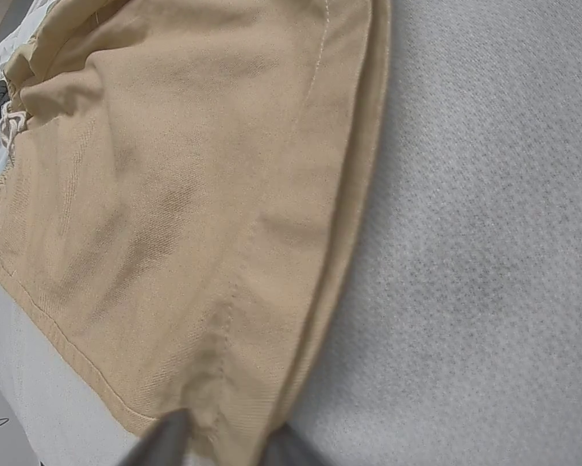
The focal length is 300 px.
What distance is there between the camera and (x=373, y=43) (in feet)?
0.248

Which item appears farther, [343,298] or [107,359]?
[107,359]

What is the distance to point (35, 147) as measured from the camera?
0.216 meters

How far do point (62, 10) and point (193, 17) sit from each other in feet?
0.412

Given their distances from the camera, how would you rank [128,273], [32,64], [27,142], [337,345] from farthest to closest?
[27,142], [32,64], [128,273], [337,345]

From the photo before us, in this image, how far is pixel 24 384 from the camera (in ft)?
0.547

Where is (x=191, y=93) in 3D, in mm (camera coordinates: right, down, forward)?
(-39, -59, 114)

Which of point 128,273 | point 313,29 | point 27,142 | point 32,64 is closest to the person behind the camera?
point 313,29

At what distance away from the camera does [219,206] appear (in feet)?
0.311

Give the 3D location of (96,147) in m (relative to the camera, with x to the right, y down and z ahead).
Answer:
(-0.111, -0.053, 0.147)

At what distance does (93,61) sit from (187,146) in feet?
0.444

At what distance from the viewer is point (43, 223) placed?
0.172 meters

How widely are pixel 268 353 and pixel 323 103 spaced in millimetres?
65

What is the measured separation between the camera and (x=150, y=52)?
0.136 meters

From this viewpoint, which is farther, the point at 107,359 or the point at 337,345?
the point at 107,359

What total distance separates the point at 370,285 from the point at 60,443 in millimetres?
211

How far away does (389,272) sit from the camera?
6.7 centimetres

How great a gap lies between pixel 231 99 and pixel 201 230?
4.9cm

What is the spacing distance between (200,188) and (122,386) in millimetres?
85

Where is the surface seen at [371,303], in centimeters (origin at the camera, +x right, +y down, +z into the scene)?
(1.9, 1.5, 6.7)

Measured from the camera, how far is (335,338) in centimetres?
6.8

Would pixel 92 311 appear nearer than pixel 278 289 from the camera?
No

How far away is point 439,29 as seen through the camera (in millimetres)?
69
